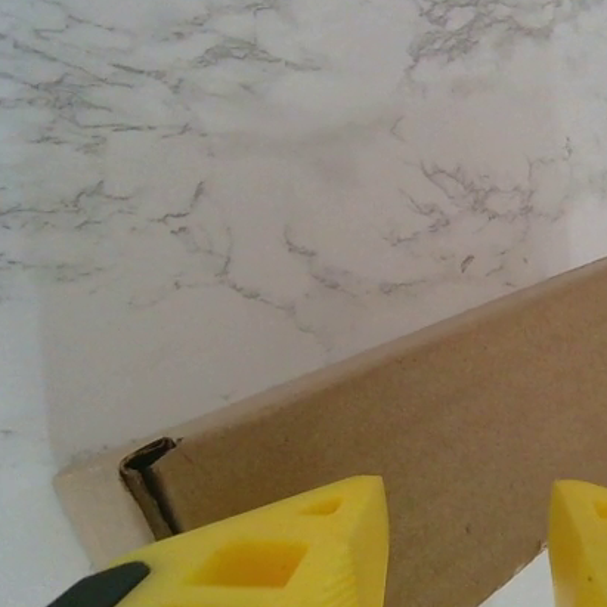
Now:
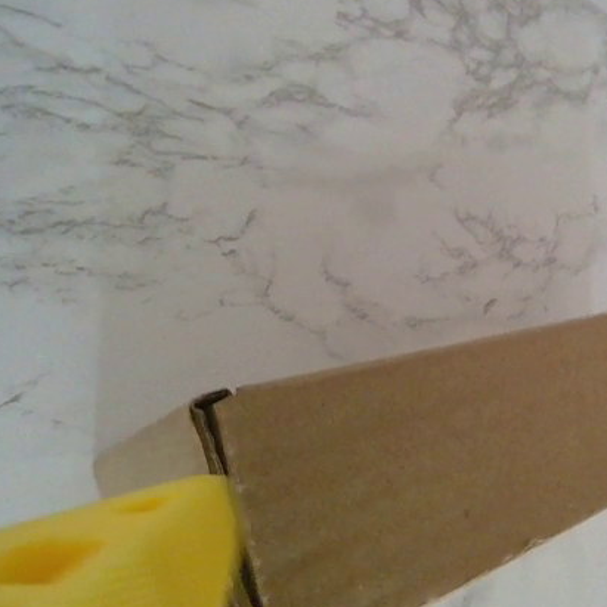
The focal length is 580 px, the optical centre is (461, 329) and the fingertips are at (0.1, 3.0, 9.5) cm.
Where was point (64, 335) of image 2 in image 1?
[2, 337]
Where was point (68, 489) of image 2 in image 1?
[26, 502]
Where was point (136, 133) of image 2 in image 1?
[57, 106]
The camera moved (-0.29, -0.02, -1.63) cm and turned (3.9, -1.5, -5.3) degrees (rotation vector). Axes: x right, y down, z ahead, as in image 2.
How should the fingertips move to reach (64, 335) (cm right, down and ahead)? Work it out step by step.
In image 1: (2, 337)
Lens distortion: small
With the camera's turn undone = (2, 337) rotated by (-3.9, 1.5, 5.3) degrees = (25, 335)
Shift in x = 25 - 64 = -39 px
Pixels from centre = 25 - 461 = -436 px
Depth = (focal length * move right - pixels from centre * move ahead) / shift = (580 * (-0.29) - (-436) * (-1.63)) / (-39) = (-168.2 - 710.68) / (-39) = -878.88 / (-39) = 22.5 cm
Right of the camera ~ -15.6 cm
Down from the camera ~ 0.2 cm
Offset = (right, down, depth) - fingertips = (-15.6, 0.2, 22.5) - (0.1, 3.0, 9.5) = (-15.7, -2.8, 13.0) cm
Between the fingers? no
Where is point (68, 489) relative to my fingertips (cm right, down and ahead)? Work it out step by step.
In image 1: (26, 502)
Lens distortion: small
With the camera's turn undone = (26, 502) rotated by (-3.9, 1.5, 5.3) degrees = (25, 501)
Shift in x = 25 - 68 = -43 px
Pixels from centre = 25 - 461 = -436 px
Depth = (focal length * move right - pixels from centre * move ahead) / shift = (580 * (-0.29) - (-436) * (-1.63)) / (-43) = (-168.2 - 710.68) / (-43) = -878.88 / (-43) = 20.4 cm
Right of the camera ~ -14.0 cm
Down from the camera ~ 5.7 cm
Offset = (right, down, depth) - fingertips = (-14.0, 5.7, 20.4) - (0.1, 3.0, 9.5) = (-14.1, 2.7, 10.9) cm
Between the fingers? no
